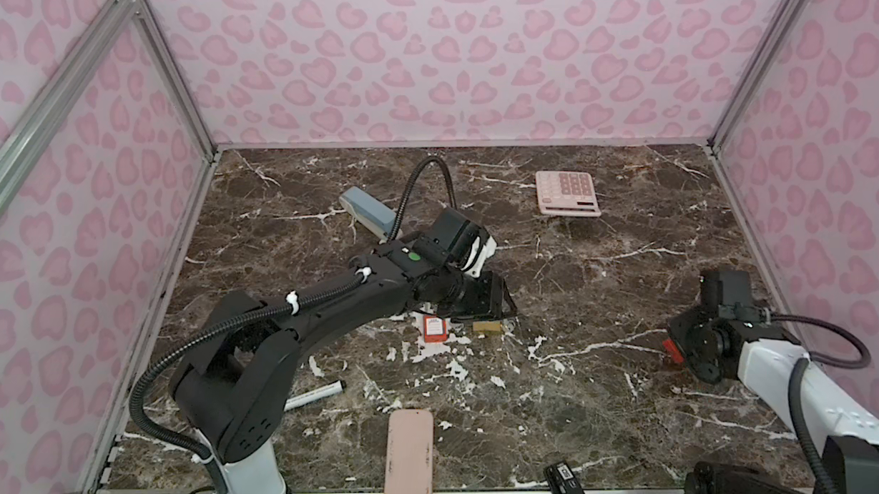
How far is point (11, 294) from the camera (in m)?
0.72
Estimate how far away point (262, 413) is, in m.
0.48
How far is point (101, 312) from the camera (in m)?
0.90
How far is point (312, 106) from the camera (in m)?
1.18
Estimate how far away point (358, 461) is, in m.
0.81
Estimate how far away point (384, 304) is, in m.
0.60
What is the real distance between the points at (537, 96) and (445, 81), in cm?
20.8
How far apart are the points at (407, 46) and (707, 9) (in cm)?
57.9
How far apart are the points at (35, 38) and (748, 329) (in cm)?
101.9
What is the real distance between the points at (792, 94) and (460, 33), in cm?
64.9
